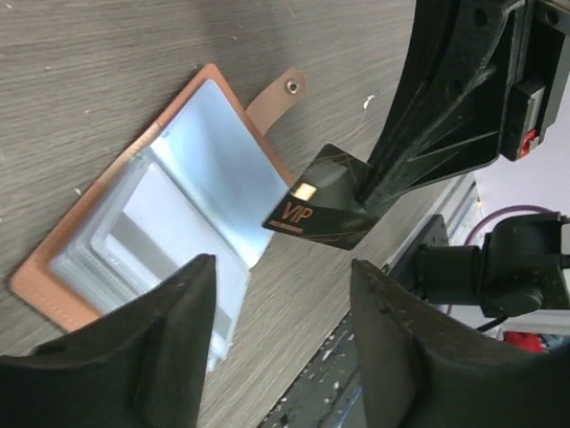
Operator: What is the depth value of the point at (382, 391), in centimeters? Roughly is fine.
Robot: Looks like 9 cm.
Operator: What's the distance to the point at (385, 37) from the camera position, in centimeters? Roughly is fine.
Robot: 49 cm.
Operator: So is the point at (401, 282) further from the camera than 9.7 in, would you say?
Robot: Yes.
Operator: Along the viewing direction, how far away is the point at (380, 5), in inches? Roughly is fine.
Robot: The point at (380, 5) sits about 19 in away.
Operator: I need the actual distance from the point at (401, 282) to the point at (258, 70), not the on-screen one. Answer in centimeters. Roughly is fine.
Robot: Somewhere around 25 cm.
